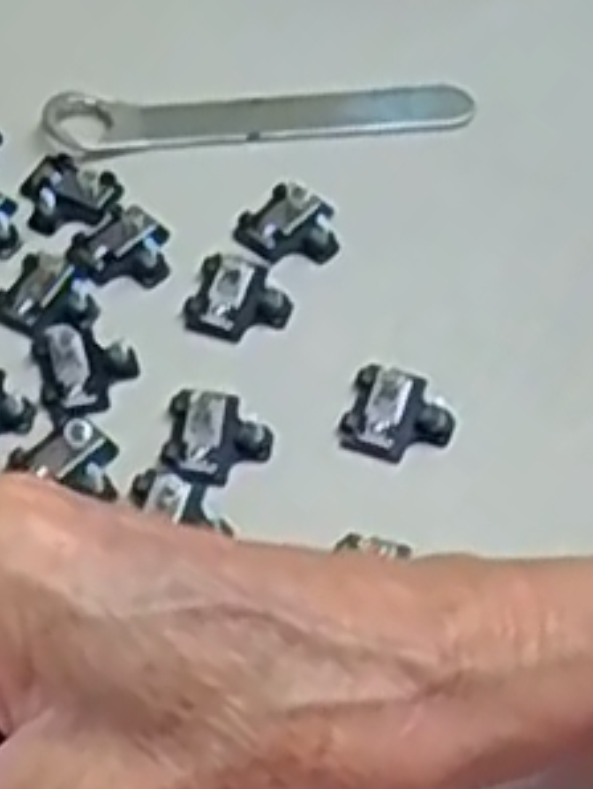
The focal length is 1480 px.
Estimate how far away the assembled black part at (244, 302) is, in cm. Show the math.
Edges: (183, 306), (293, 305)
Physical span across the line of sight: about 2.7 cm
Apparent span = sqrt((293 - 183)^2 + (306 - 305)^2) = 110 px
Depth = focal length * physical span / apparent span = 1480 * 2.7 / 110 = 36.3 cm
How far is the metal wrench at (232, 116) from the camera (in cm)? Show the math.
Edges: (39, 124), (470, 118)
Physical span across the line of sight: about 11.8 cm
Apparent span = sqrt((470 - 39)^2 + (124 - 118)^2) = 431 px
Depth = focal length * physical span / apparent span = 1480 * 11.8 / 431 = 40.5 cm
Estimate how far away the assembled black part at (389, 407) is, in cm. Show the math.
Edges: (353, 402), (452, 435)
Physical span across the line of sight: about 2.4 cm
Apparent span = sqrt((452 - 353)^2 + (435 - 402)^2) = 104 px
Depth = focal length * physical span / apparent span = 1480 * 2.4 / 104 = 34.2 cm
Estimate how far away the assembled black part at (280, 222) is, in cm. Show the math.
Edges: (233, 235), (336, 236)
Physical span across the line of sight: about 2.6 cm
Apparent span = sqrt((336 - 233)^2 + (236 - 235)^2) = 103 px
Depth = focal length * physical span / apparent span = 1480 * 2.6 / 103 = 37.4 cm
